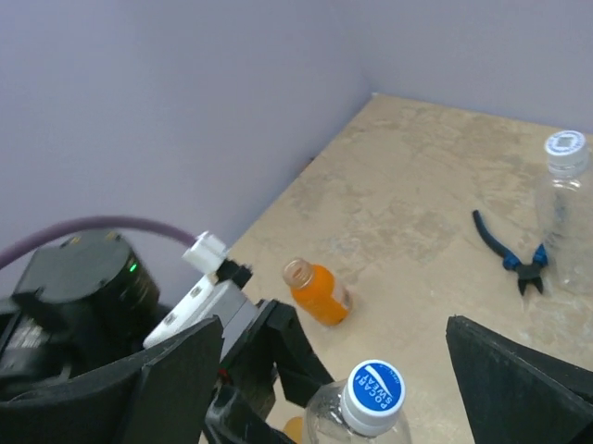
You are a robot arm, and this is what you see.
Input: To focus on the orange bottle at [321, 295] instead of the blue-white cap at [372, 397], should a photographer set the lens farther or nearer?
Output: farther
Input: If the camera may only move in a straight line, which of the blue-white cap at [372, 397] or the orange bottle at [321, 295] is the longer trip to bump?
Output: the orange bottle
